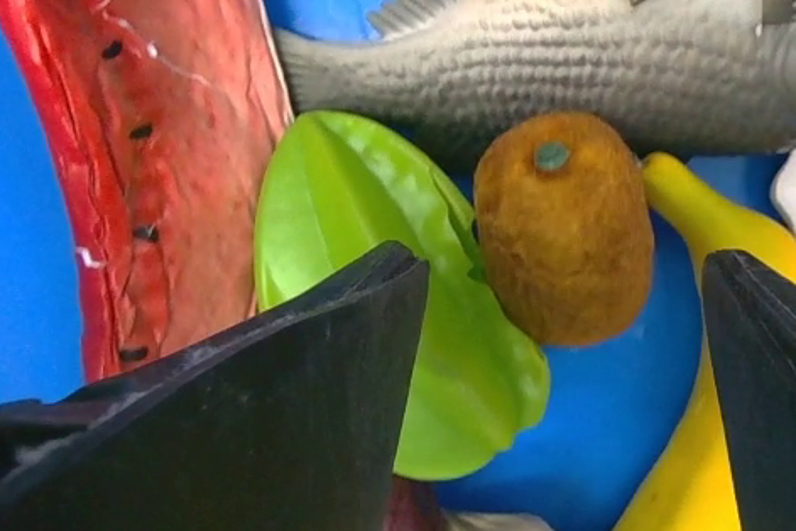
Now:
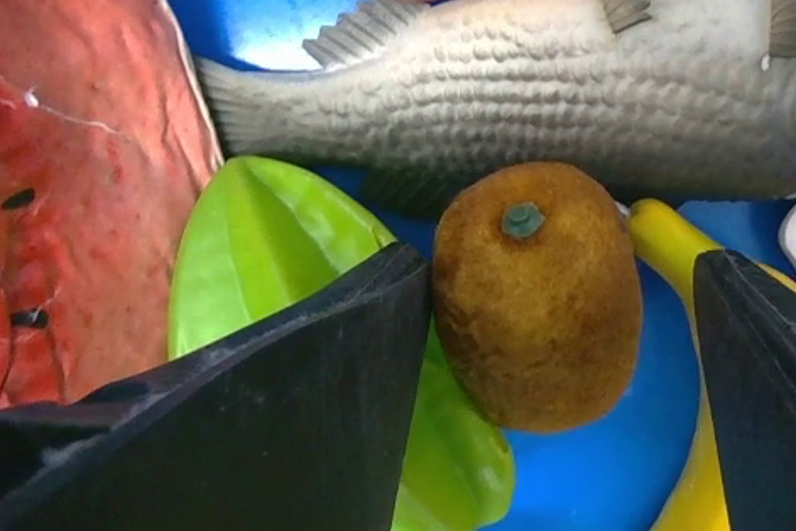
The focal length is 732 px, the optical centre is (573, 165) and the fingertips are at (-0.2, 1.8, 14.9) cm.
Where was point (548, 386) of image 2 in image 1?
[583, 292]
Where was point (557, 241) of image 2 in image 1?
[582, 171]
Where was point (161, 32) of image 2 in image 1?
[248, 3]
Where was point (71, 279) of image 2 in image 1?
[176, 204]
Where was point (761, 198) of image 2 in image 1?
[756, 152]
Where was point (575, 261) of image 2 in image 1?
[599, 186]
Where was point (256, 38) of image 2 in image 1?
[321, 13]
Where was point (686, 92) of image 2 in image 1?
[693, 54]
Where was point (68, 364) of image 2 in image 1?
[173, 276]
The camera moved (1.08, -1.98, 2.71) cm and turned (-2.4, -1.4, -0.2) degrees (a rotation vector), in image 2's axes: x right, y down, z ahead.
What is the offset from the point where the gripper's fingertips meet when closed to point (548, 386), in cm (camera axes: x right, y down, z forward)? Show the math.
Match in image 1: (583, 292)
Lens distortion: small
Corrected for the turn = (583, 292) rotated by (2.4, 1.4, 0.2) degrees = (600, 261)
Disparity in y = 261 - 386 = -125 px
Pixels from centre = 261 - 165 = 96 px
Depth = (focal length * move down - pixels from centre * move ahead) / disparity = (732 * (-1.98) - 96 * 2.71) / (-125) = (-1449.36 - 260.16) / (-125) = -1709.52 / (-125) = 13.7 cm
Right of the camera = (x - centre x) * depth / focal length = (548 - 573) * 13.7 / 732 = -0.5 cm
Down from the camera = (y - centre y) * depth / focal length = (386 - 165) * 13.7 / 732 = 4.1 cm
From the fingertips = (right, down, depth) - fingertips = (-0.5, 4.1, 13.7) - (-0.2, 1.8, 14.9) = (-0.3, 2.3, -1.2) cm
Would closing now pinch that exact spot? maybe
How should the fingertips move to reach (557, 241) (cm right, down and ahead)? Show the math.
Match in image 1: (582, 171)
Lens distortion: small
Corrected for the turn = (582, 171) rotated by (2.4, 1.4, 0.2) degrees = (600, 140)
Disparity in y = 140 - 241 = -101 px
Pixels from centre = 140 - 165 = -25 px
Depth = (focal length * move down - pixels from centre * move ahead) / disparity = (732 * (-1.98) - (-25) * 2.71) / (-101) = (-1449.36 - (-67.75)) / (-101) = -1381.61 / (-101) = 13.7 cm
Right of the camera = (x - centre x) * depth / focal length = (557 - 573) * 13.7 / 732 = -0.3 cm
Down from the camera = (y - centre y) * depth / focal length = (241 - 165) * 13.7 / 732 = 1.4 cm
From the fingertips = (right, down, depth) - fingertips = (-0.3, 1.4, 13.7) - (-0.2, 1.8, 14.9) = (-0.1, -0.4, -1.2) cm
Would closing now pinch that exact spot? maybe
